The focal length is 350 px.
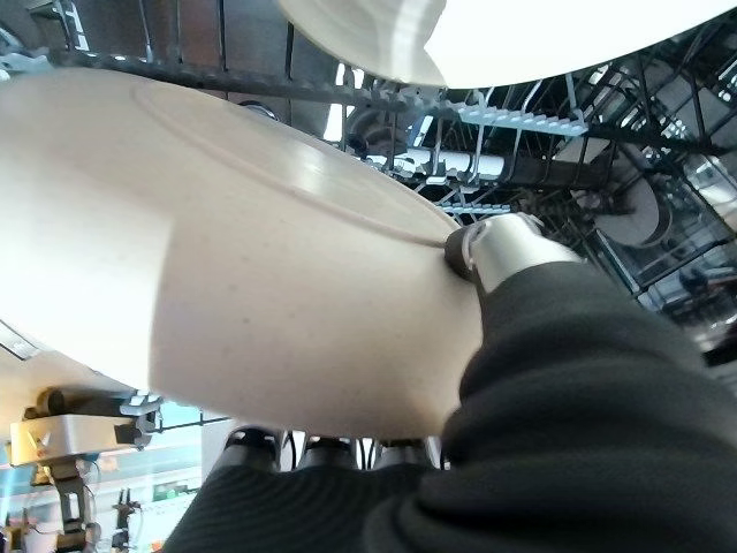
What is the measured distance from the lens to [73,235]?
0.246ft

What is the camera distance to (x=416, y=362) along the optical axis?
8.9 cm

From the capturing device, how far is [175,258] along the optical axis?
0.078 m

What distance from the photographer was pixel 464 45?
17.7 centimetres

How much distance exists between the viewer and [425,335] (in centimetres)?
9.1

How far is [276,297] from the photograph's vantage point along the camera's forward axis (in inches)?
3.19

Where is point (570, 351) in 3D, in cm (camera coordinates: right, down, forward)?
(2.9, 1.0, 4.9)

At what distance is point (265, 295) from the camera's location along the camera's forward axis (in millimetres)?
81

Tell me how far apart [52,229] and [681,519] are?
0.112 meters

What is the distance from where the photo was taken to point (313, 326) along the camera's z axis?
0.082 m

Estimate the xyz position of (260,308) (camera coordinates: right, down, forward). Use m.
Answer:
(-0.023, 0.006, 0.081)
